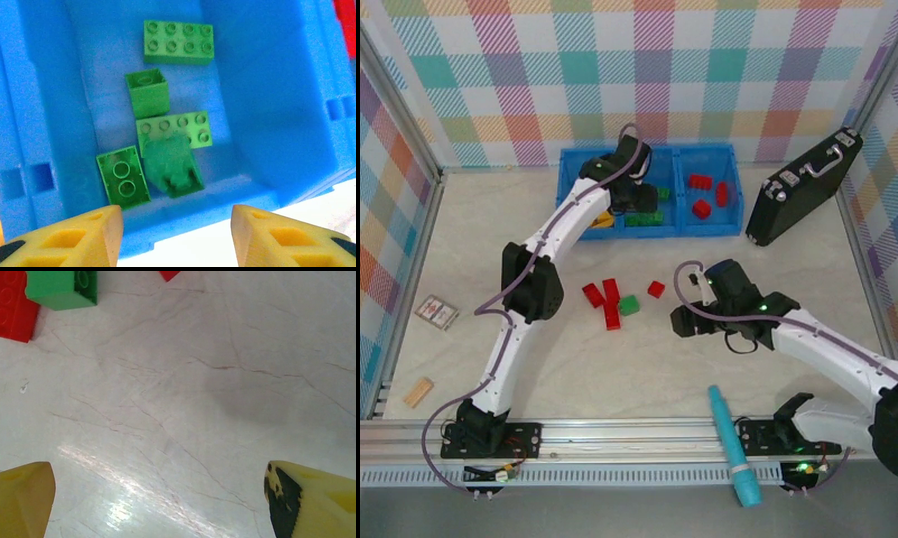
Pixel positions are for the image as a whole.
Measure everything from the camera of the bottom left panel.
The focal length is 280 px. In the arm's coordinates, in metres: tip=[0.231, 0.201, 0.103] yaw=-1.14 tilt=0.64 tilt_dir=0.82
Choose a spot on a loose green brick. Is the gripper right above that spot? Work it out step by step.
Loose green brick: pixel (62, 278)
Where the gripper would land: (196, 443)
Error right in the image ≈ -0.081 m
Error up in the image ≈ 0.110 m
Image right, in the arm's axes = (cos(yaw), sin(yaw)) = (cos(-1.14), sin(-1.14)) = (0.418, -0.909)
Image up, in the arm's axes = (-sin(yaw), cos(yaw)) = (0.909, 0.418)
Move = error right × image right + error up × image up = -0.081 × (0.418, -0.909) + 0.110 × (0.909, 0.418) = (0.066, 0.120) m
New position = tip + move = (0.231, 0.201) + (0.066, 0.120) = (0.297, 0.321) m
Distance to move = √(0.066² + 0.120²) = 0.137 m
Lined up (within 0.02 m)? 0.137 ≥ 0.02, so no
